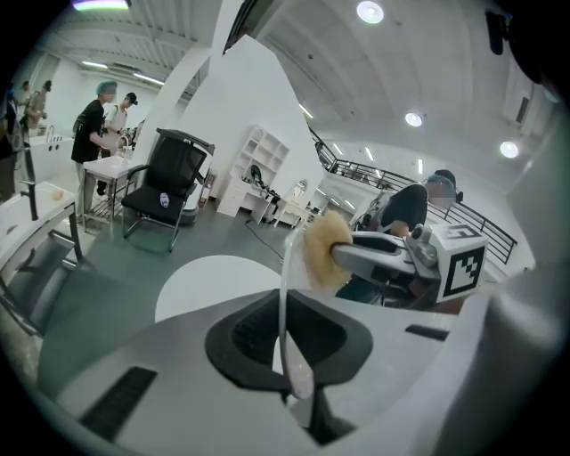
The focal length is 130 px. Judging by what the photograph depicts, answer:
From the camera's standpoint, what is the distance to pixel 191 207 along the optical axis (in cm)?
150.2

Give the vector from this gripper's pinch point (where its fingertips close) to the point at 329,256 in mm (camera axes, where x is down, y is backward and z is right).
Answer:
(-11, -62, 54)

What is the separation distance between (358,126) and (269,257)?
24.197ft

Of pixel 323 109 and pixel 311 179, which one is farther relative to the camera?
pixel 323 109

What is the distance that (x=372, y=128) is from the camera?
4.764m

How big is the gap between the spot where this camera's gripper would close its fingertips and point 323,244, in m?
0.080

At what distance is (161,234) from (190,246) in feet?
1.145

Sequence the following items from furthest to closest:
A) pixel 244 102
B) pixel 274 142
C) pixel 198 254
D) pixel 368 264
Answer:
pixel 274 142 → pixel 244 102 → pixel 198 254 → pixel 368 264

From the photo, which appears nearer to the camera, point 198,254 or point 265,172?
point 198,254

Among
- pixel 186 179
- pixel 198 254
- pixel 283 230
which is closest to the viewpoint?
pixel 186 179

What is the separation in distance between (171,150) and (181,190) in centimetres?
41.3

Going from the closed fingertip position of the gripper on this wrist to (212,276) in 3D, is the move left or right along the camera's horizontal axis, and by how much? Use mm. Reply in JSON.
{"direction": "left", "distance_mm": 242}

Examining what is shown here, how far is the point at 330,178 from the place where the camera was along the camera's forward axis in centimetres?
596.5

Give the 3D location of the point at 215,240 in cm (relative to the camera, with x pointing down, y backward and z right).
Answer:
(20.7, -167.1, -91.3)

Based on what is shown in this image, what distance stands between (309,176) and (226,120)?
102.80 inches

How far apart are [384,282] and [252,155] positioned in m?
2.977

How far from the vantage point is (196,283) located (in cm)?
33.6

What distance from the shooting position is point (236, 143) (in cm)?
242.2

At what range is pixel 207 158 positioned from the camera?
1.369 m

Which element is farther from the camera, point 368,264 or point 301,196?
point 301,196

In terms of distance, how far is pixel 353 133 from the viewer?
19.287ft

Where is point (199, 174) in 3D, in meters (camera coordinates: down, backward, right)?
(-0.583, -1.348, -0.974)

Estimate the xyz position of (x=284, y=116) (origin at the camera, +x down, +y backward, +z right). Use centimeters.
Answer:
(-246.9, -256.8, 2.3)

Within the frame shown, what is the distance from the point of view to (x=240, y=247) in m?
1.875

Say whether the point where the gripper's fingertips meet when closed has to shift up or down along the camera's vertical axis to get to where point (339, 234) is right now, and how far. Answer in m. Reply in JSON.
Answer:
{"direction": "up", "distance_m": 0.040}

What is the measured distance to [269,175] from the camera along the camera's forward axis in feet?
10.194

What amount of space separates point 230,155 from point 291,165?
5.087 ft
